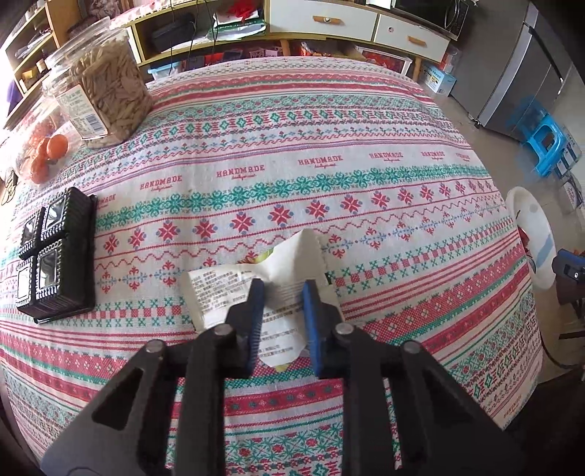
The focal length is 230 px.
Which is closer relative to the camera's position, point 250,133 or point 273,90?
point 250,133

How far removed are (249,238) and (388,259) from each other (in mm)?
102

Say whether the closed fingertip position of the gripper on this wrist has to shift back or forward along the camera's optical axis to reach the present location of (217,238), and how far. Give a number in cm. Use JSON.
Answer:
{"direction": "forward", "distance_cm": 2.5}

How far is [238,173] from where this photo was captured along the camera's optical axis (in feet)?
0.59

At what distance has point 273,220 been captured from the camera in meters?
0.16

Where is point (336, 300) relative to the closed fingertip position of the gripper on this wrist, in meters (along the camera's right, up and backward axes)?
(0.034, -0.009, -0.004)

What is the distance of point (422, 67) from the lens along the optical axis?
3.079 feet

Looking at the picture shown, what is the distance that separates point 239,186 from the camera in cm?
17.4

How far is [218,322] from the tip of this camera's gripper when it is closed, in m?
0.04

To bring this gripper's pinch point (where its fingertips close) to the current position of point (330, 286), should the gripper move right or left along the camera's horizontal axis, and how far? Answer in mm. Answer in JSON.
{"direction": "right", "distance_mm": 30}

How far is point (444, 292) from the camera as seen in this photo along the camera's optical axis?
5.46 inches

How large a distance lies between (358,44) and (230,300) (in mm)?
1229

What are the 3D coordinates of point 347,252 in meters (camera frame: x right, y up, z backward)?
(0.045, -0.016, -0.153)

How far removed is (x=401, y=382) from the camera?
0.179ft

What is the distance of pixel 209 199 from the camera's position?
16.9cm

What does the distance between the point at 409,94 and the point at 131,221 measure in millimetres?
400

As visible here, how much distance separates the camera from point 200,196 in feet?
0.55

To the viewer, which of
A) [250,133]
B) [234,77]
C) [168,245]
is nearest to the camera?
[168,245]

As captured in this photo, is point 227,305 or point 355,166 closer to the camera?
point 227,305

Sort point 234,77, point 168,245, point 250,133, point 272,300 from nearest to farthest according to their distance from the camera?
1. point 272,300
2. point 168,245
3. point 250,133
4. point 234,77

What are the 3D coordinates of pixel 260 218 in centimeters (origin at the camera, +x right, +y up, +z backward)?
(-1.7, 0.9, -16.3)

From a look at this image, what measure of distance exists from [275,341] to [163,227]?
0.369 ft

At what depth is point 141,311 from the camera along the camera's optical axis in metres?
0.12

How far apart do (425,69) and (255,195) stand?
5.055ft

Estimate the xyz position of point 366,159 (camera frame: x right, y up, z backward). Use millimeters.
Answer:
(78, 66, -193)

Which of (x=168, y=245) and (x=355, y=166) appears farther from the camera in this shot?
(x=355, y=166)

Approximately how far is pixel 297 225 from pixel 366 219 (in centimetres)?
5.4
